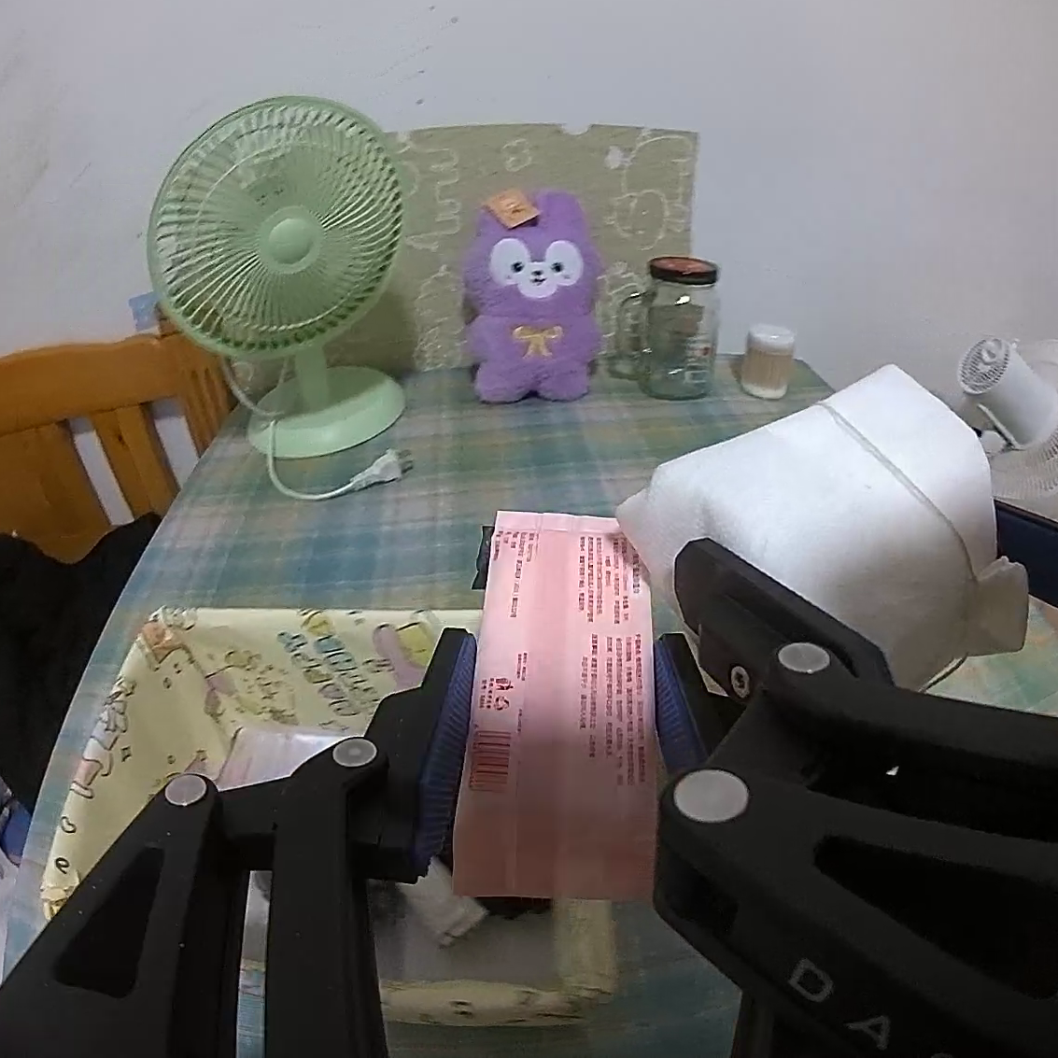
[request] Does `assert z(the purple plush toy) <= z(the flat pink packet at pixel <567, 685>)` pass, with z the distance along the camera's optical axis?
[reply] No.
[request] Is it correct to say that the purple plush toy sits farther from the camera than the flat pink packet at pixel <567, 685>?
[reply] Yes.
